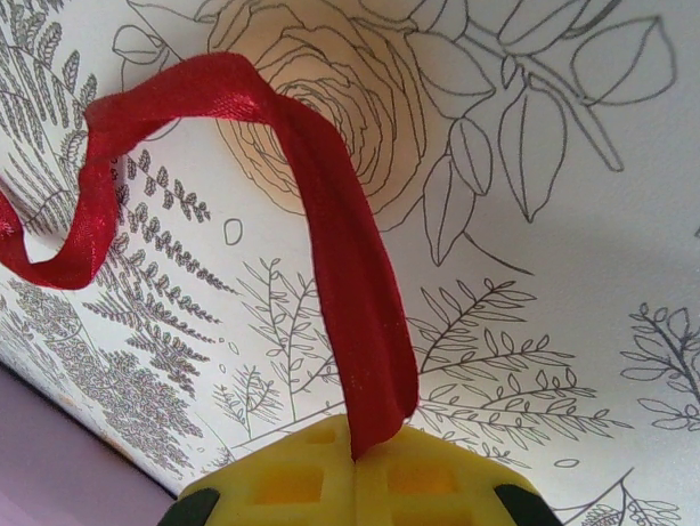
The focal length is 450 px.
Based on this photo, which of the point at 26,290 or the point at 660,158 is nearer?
the point at 660,158

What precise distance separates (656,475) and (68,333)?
216mm

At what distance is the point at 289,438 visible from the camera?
79 millimetres

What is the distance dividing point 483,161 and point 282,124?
29 mm

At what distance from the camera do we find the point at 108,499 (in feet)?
0.965

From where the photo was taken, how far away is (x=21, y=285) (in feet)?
0.616

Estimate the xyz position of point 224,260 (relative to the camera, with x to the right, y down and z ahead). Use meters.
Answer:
(-0.029, -0.001, 0.104)

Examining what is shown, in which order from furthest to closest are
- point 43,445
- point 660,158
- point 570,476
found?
point 43,445 → point 570,476 → point 660,158

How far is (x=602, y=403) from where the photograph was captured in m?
0.076

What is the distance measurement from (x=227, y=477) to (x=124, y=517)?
0.975ft

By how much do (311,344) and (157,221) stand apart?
0.047 m

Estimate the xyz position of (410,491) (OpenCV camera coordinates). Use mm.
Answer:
(10, 37, 72)

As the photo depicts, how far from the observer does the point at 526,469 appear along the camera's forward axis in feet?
0.322

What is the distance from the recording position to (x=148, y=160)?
0.094 metres

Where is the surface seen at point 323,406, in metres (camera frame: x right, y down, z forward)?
(-0.008, 0.041, 0.125)

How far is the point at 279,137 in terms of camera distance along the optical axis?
2.54 inches

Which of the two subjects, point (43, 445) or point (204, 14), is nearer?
point (204, 14)

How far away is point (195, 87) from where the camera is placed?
2.80 inches

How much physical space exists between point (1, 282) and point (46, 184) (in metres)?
0.110

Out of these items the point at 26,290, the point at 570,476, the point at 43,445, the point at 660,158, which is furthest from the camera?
the point at 43,445

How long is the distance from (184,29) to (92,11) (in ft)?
0.067

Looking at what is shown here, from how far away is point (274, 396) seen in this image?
136 mm

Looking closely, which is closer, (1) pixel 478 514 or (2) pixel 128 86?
(1) pixel 478 514
